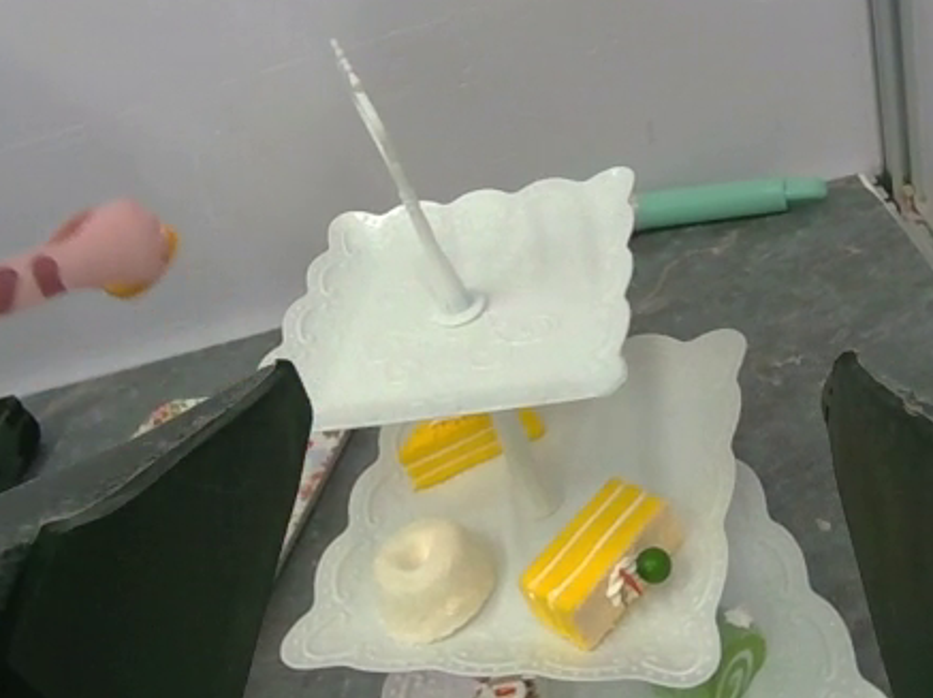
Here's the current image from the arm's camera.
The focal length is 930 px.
| the yellow cake at <607, 558> est. width | 4cm. |
| the yellow cake at <607, 558> maximum length | 7cm. |
| the white three-tier stand at <455, 319> depth value | 37cm. |
